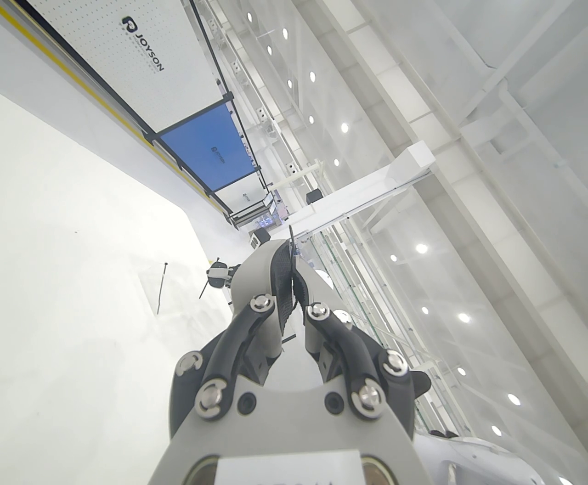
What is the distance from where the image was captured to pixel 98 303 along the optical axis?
0.294 meters

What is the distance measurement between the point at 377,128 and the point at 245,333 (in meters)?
4.457

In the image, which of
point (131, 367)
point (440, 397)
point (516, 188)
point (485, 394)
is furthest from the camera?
point (440, 397)

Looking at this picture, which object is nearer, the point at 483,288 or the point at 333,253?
the point at 483,288

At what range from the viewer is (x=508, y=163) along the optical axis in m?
2.262

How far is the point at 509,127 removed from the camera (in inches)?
83.62

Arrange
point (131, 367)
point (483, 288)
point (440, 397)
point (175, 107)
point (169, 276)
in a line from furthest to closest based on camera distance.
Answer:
point (440, 397) → point (483, 288) → point (175, 107) → point (169, 276) → point (131, 367)

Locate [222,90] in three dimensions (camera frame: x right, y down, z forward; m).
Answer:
(-0.709, -1.692, 2.084)

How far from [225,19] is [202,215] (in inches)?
238.53

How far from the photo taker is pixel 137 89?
1.769 meters

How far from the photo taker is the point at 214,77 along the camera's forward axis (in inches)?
76.93

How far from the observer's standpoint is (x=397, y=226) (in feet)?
14.188

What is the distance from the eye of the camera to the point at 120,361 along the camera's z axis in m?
0.284

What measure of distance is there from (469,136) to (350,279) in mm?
3889

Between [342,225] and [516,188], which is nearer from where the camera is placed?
[516,188]

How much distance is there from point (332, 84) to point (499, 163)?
336.3cm

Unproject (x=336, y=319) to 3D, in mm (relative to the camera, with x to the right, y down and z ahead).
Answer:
(18, 26, 84)

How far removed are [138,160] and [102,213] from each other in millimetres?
1865

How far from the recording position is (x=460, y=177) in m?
2.627

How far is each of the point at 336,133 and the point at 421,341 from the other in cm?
518.2

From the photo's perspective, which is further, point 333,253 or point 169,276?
point 333,253

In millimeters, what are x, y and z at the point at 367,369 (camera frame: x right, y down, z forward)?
(24, 37, 67)

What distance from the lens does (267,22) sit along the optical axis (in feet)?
15.058
